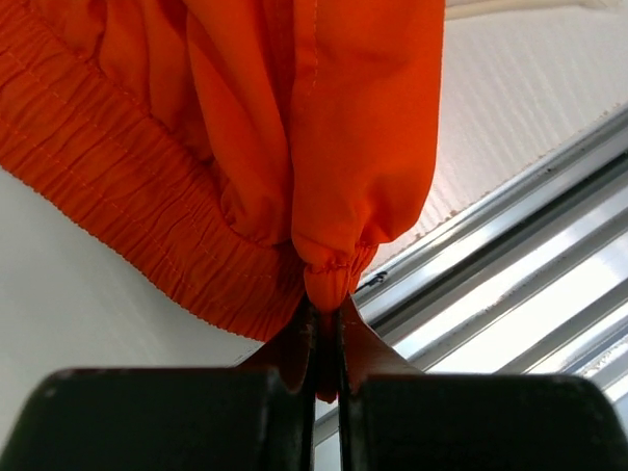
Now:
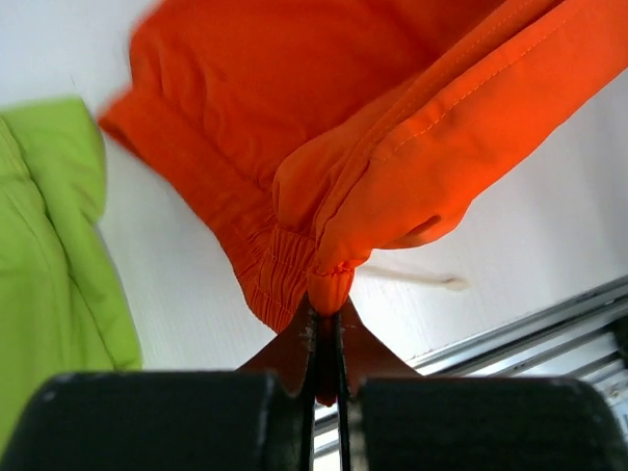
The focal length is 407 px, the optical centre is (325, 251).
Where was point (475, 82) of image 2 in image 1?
out of view
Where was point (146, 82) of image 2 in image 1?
out of view
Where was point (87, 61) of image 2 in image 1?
out of view
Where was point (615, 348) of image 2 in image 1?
out of view
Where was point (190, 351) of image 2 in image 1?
out of view
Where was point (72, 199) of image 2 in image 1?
out of view
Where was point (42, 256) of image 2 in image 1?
out of view
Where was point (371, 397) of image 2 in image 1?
on the gripper
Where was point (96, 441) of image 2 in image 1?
on the gripper
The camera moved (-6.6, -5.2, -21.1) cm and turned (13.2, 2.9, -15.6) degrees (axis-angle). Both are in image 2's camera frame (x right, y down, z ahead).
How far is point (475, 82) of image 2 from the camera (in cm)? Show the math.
In image 1: out of view, so can't triangulate
Depth ≈ 14.8 cm
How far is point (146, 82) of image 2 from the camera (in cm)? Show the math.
In image 1: out of view, so can't triangulate
Depth ≈ 32.9 cm
